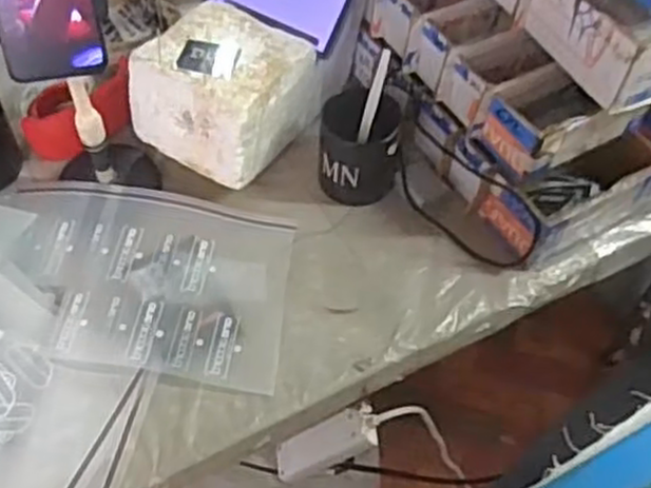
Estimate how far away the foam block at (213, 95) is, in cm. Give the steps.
Endpoints: (138, 46), (299, 134)
Actual size ~ 19.1 cm
Size in the image = sqrt((299 - 138)**2 + (134 - 46)**2) = 183 px
Focal length ~ 800 px
Distance = focal length * actual size / size in the image = 800 * 19.1 / 183 = 83.5 cm
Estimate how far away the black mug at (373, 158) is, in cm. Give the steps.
Endpoints: (360, 85), (349, 206)
Actual size ~ 12.6 cm
Size in the image = sqrt((360 - 349)**2 + (206 - 85)**2) = 121 px
Distance = focal length * actual size / size in the image = 800 * 12.6 / 121 = 83.3 cm
